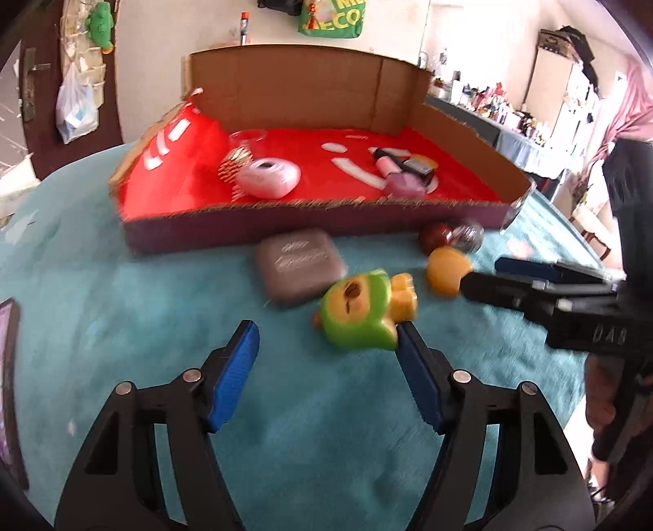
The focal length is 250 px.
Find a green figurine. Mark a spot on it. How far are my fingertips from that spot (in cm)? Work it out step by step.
Where the fingertips would meet: at (323, 326), depth ≈ 13.1 cm
Green figurine: at (361, 310), depth ≈ 10.3 cm
Forward = object depth - fingertip depth = 10.3 - 13.1 = -2.8 cm
Right of the fingertips ≈ 1.6 cm
Down from the fingertips ≈ -1.4 cm
Straight-line distance = sqrt(forward^2 + right^2 + down^2) = sqrt((-2.8)^2 + 1.6^2 + (-1.4)^2) = 3.5 cm
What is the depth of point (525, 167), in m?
1.112
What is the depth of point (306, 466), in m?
0.082
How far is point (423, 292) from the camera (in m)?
0.161
